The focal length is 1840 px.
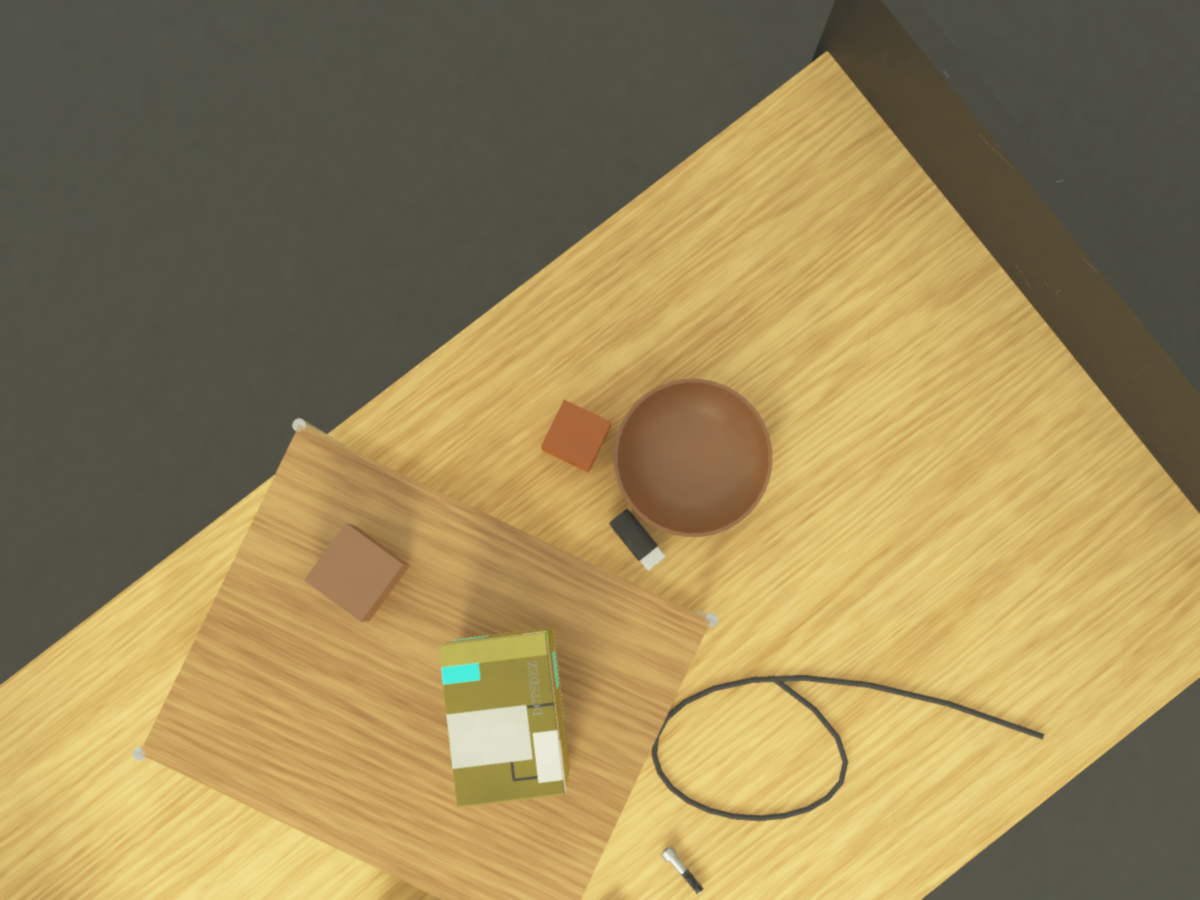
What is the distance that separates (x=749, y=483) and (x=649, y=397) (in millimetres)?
102

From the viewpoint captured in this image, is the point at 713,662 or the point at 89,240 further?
the point at 89,240

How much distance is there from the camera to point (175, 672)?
1428 millimetres

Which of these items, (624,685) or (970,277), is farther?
(970,277)

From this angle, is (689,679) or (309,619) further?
(689,679)

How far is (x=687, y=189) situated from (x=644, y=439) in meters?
0.203

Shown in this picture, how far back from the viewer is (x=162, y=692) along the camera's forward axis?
4.681ft

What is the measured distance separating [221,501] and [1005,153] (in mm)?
1121

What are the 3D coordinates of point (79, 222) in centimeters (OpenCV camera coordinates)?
(-60.1, -26.3, 212.4)

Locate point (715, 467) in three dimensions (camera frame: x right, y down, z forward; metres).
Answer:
(0.090, 0.014, 1.436)

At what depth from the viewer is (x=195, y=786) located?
1421mm

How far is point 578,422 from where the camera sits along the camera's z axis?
1.403 metres

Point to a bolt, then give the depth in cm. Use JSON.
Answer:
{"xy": [681, 868], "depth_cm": 140.6}

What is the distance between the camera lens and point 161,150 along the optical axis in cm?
213.0

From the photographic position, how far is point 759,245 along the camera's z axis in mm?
1454

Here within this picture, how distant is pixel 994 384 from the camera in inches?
56.90

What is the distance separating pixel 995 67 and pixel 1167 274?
311 mm

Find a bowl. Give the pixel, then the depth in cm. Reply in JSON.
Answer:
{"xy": [693, 457], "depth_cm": 143.7}

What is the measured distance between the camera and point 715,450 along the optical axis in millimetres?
1437
